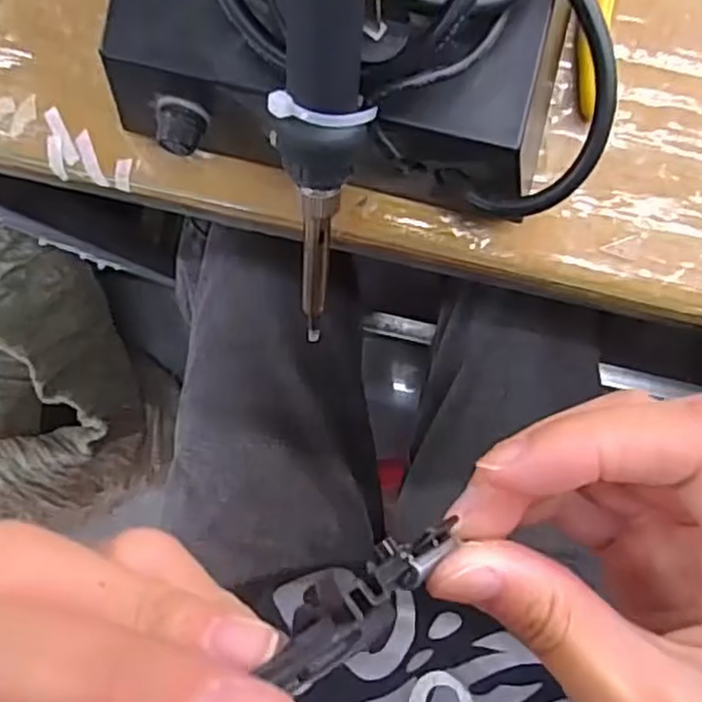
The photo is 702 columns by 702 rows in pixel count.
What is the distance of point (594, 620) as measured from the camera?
0.443ft

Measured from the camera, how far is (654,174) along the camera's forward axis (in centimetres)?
24.7

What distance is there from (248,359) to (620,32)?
1.056ft

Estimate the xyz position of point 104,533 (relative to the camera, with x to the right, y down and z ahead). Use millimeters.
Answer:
(-317, 241, 959)

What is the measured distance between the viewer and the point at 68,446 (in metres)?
0.794

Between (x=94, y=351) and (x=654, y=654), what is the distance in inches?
31.97

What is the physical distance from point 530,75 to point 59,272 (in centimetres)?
71.8

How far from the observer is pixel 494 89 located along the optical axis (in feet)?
0.662

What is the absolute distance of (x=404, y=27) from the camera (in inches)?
7.43

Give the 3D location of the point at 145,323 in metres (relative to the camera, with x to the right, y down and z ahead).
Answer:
(-0.248, -0.031, 0.919)

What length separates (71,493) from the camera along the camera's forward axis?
33.85 inches

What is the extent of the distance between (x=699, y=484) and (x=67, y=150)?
0.235 meters

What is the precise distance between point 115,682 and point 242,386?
0.418 metres

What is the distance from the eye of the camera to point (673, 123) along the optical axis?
0.810 ft

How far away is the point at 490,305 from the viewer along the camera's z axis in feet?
1.636

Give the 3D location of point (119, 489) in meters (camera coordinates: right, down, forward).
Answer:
(-0.283, 0.175, 0.915)

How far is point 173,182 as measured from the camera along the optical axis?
0.264 meters
